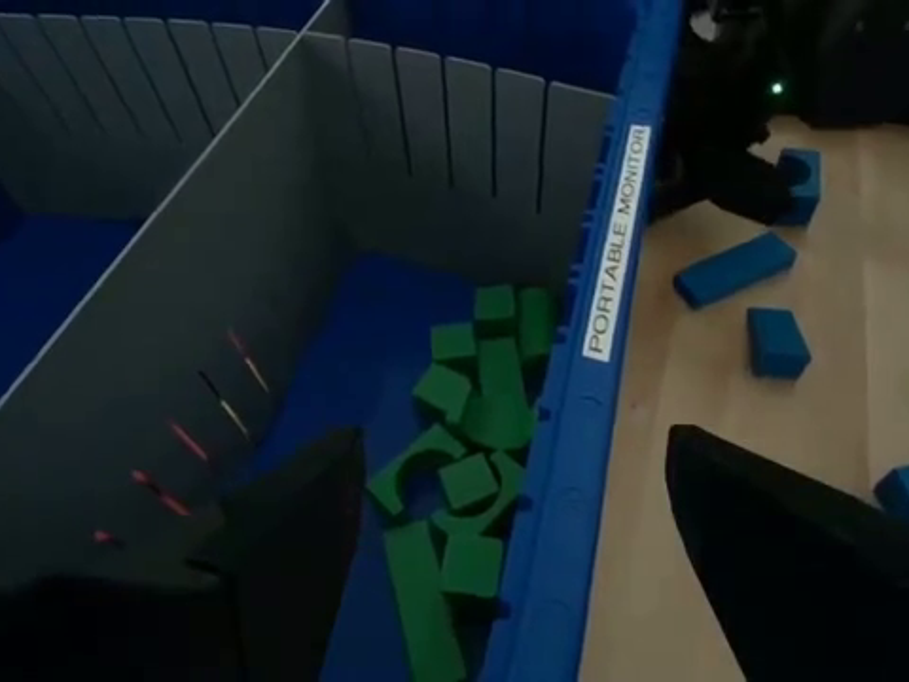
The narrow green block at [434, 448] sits 0.283 metres from the gripper's fingertips.
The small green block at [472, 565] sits 0.223 metres from the gripper's fingertips.
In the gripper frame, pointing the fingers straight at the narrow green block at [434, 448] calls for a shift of 0.031 metres to the left and 0.137 metres down.
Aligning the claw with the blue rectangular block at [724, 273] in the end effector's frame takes 0.182 metres to the right and 0.050 metres down.
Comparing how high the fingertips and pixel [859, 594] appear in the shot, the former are higher.
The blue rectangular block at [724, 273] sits 0.402 metres from the gripper's fingertips.
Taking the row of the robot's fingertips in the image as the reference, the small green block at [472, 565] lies below it.
